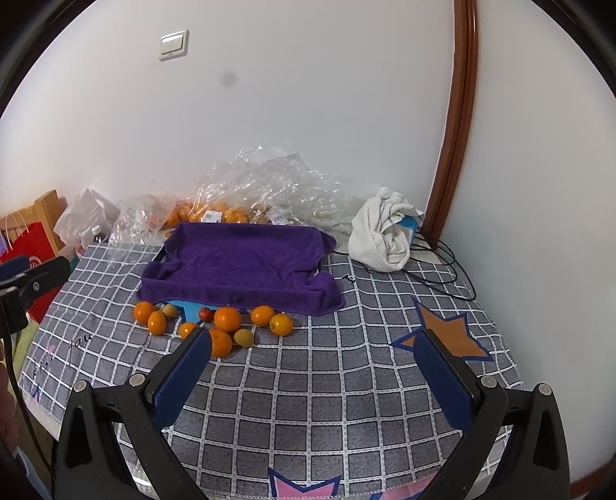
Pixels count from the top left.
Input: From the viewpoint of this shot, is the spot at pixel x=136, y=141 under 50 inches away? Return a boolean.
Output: True
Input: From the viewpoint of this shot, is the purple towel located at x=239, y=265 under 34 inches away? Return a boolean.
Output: True
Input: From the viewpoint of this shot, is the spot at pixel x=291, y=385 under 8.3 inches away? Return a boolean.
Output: False
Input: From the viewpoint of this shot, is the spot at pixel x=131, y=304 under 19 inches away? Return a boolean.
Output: True
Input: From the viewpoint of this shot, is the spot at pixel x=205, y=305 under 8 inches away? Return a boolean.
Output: False
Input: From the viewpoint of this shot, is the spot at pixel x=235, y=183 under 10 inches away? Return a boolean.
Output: False
